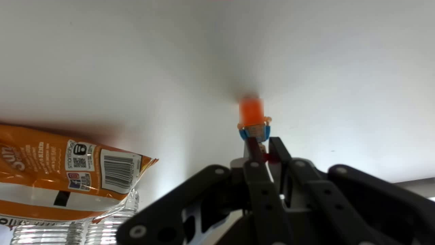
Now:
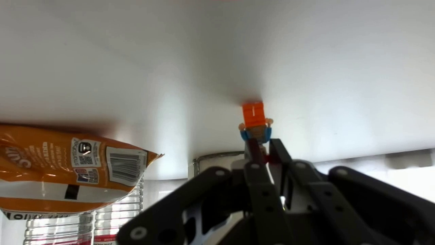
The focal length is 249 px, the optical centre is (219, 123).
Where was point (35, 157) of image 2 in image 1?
[30, 159]
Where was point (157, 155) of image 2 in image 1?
[152, 159]
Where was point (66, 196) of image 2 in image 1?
[55, 203]
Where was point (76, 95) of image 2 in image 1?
[77, 88]
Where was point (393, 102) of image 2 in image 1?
[382, 109]
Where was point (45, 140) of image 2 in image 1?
[42, 140]
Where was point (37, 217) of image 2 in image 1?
[23, 223]
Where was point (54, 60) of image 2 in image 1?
[60, 42]
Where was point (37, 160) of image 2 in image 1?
[31, 162]
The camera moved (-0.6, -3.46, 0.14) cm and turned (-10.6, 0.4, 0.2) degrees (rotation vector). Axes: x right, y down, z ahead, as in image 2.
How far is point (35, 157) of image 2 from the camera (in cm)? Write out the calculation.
In image 1: (30, 159)
Lens distortion: small
Without the rotation = (30, 159) rotated by (10.6, -0.4, -0.2) degrees = (29, 113)
Shift in y = 113 - 157 = -44 px
Pixels from centre = 113 - 123 = -10 px
Depth = (focal length * move down - pixels from centre * move ahead) / shift = (249 * (-3.46) - (-10) * 0.14) / (-44) = (-861.54 - (-1.4)) / (-44) = -860.14 / (-44) = 19.5 cm
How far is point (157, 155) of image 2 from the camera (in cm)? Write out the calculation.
In image 1: (152, 159)
Lens distortion: small
Without the rotation = (152, 159) rotated by (10.6, -0.4, -0.2) degrees = (151, 113)
Shift in y = 113 - 155 = -42 px
Pixels from centre = 113 - 123 = -10 px
Depth = (focal length * move down - pixels from centre * move ahead) / shift = (249 * (-3.46) - (-10) * 0.14) / (-42) = (-861.54 - (-1.4)) / (-42) = -860.14 / (-42) = 20.5 cm
